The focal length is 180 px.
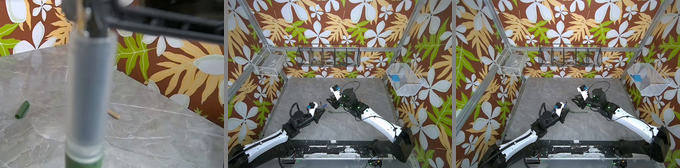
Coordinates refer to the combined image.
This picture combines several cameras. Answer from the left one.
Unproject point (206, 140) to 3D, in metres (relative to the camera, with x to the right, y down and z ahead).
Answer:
(0.256, 0.151, 0.545)

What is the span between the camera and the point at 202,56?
657 millimetres

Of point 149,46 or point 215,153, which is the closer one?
point 215,153

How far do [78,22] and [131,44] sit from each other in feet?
2.433

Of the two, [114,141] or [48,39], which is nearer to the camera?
[114,141]

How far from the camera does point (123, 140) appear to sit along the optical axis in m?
0.431

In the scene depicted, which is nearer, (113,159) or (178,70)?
(113,159)

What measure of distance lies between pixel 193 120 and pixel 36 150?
19.34 inches

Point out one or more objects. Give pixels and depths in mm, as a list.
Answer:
- tan pen (112, 114): 497 mm

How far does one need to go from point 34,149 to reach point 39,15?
51.4 centimetres

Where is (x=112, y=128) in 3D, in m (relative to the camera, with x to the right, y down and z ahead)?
(-0.001, 0.107, 0.455)

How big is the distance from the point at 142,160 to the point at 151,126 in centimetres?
13.2

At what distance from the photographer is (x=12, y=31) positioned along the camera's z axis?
581 mm

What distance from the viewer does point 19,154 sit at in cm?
30.3

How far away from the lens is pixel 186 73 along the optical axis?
69.4 centimetres

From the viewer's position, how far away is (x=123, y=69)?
31.98 inches

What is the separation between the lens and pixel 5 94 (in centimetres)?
42.4

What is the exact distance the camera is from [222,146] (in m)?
0.544
